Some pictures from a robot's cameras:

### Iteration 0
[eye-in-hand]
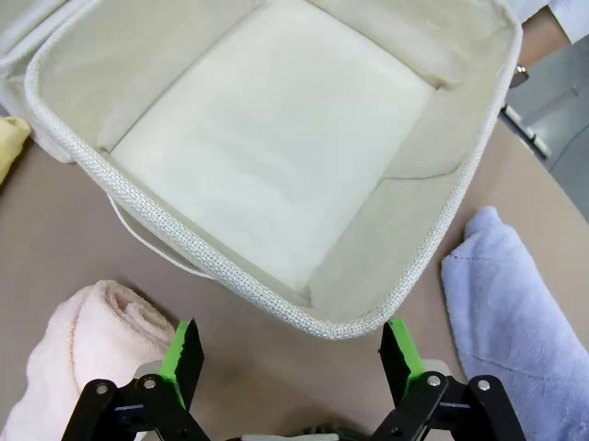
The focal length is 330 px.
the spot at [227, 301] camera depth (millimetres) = 243

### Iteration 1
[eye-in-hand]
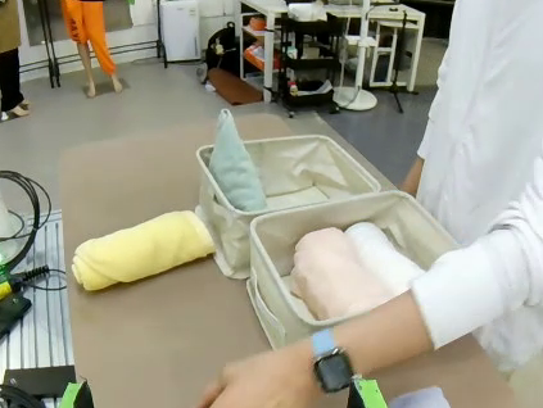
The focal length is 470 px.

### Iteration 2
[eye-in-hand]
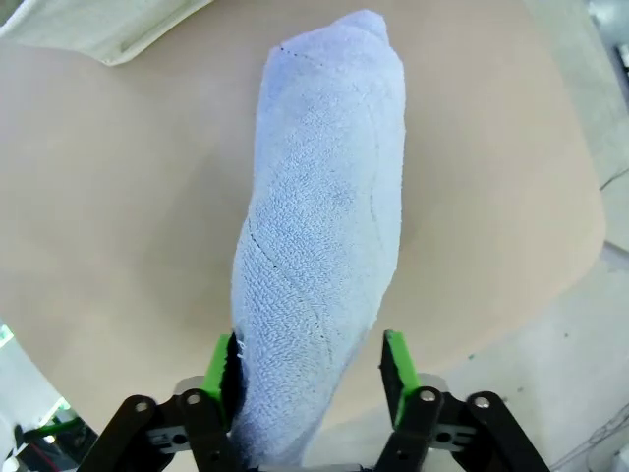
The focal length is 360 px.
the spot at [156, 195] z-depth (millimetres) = 251

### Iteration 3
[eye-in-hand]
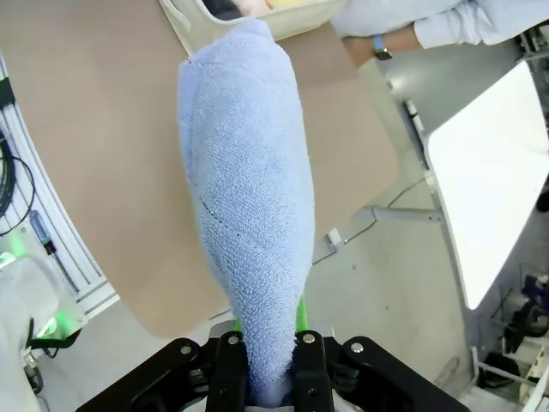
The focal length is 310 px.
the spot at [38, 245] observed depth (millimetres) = 470
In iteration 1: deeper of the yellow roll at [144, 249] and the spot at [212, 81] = spot at [212, 81]
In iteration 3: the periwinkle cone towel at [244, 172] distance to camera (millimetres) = 118

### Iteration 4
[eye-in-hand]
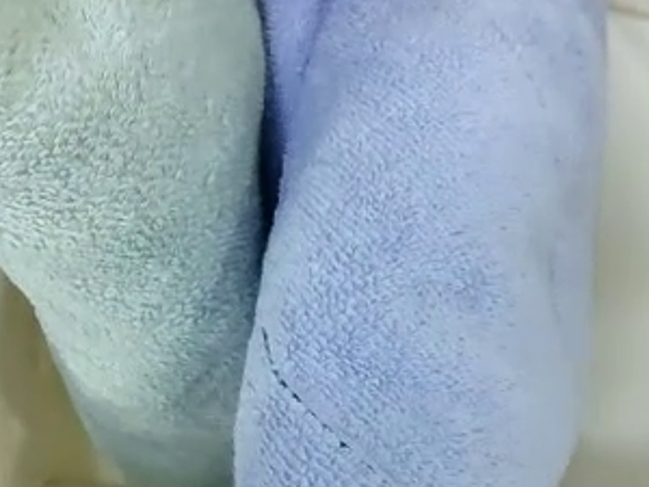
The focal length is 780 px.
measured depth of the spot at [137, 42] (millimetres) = 138
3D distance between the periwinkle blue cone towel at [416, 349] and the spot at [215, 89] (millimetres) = 73
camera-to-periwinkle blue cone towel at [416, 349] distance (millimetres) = 123
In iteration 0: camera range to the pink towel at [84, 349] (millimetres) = 157
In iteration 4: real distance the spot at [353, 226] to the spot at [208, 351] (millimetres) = 65
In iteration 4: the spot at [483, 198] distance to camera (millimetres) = 138
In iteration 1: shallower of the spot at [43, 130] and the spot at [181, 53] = spot at [43, 130]
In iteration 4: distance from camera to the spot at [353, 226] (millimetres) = 138
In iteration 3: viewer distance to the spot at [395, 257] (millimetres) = 1906
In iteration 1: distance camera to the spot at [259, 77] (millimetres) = 3783
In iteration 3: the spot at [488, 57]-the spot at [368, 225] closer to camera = spot at [368, 225]
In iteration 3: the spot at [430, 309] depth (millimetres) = 2122
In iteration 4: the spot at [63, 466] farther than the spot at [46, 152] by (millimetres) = 149
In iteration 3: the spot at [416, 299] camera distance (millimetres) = 2040
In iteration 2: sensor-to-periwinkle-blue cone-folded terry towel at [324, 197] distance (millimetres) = 127
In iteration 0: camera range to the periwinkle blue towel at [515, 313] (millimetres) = 207
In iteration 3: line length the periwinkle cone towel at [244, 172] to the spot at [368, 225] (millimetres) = 1778
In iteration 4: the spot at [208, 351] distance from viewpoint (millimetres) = 186
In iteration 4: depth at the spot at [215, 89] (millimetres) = 162
